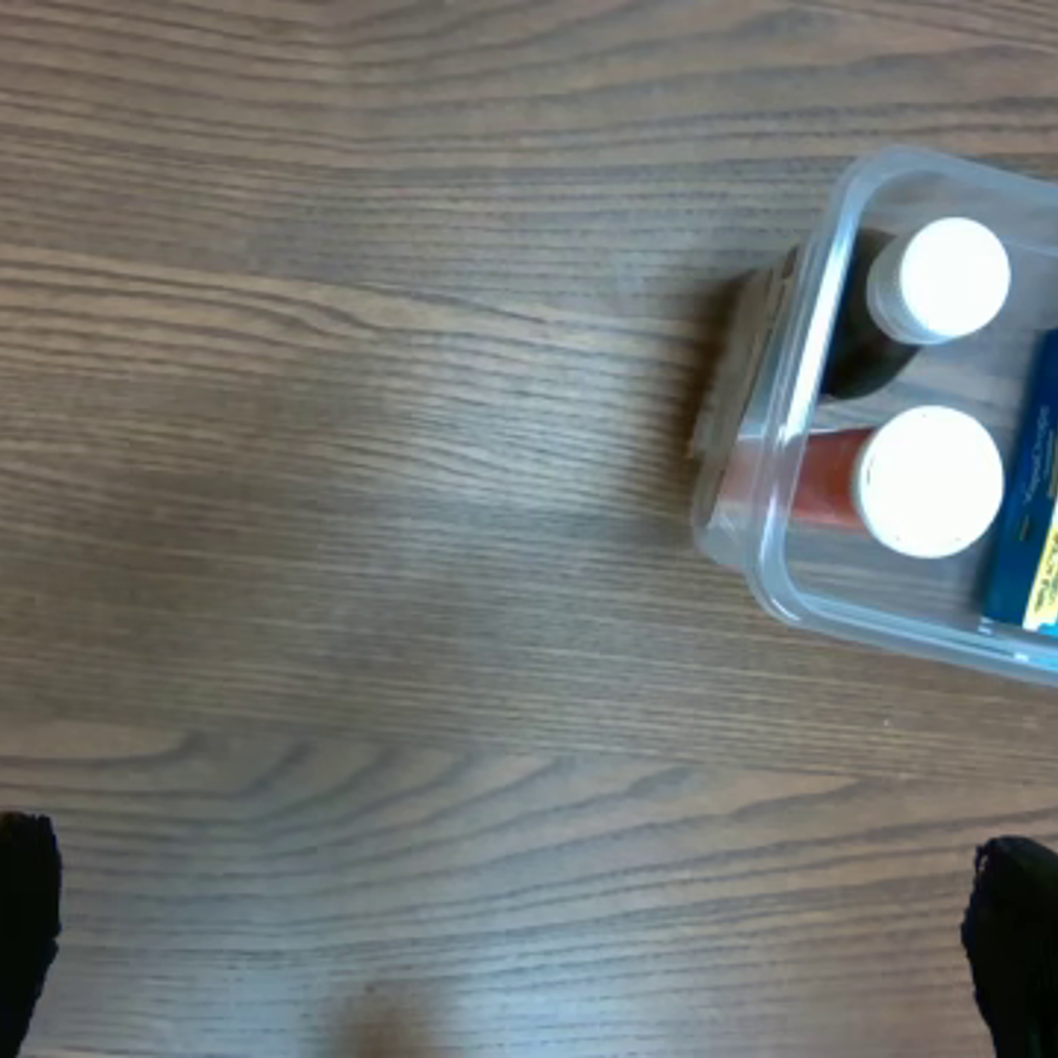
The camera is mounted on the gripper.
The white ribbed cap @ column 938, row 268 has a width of 0.035 metres.
